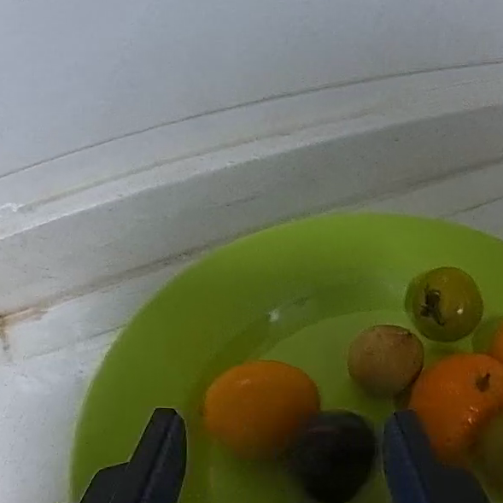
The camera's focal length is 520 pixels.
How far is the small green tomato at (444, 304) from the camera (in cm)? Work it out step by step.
True size ≈ 2.9 cm
Endpoints: (427, 270), (462, 339)
Size in pixels = √((462 − 427)² + (339 − 270)²) = 77 px
Distance = focal length × true size ÷ size in pixels = 520 × 2.9 ÷ 77 = 19.6 cm
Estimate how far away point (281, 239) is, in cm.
22.1
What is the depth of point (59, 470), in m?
0.171
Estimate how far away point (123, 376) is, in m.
0.175
